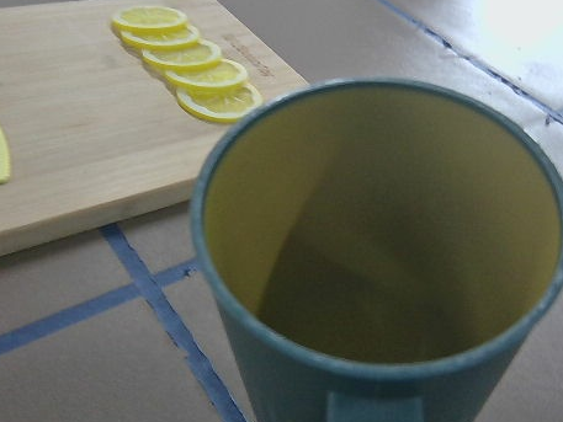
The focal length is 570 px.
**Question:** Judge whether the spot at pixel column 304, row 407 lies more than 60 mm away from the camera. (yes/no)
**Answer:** yes

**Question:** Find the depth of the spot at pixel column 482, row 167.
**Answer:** 136 mm

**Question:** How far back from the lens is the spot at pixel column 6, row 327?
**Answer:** 270 mm

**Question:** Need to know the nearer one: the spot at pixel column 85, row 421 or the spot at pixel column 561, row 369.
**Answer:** the spot at pixel column 85, row 421

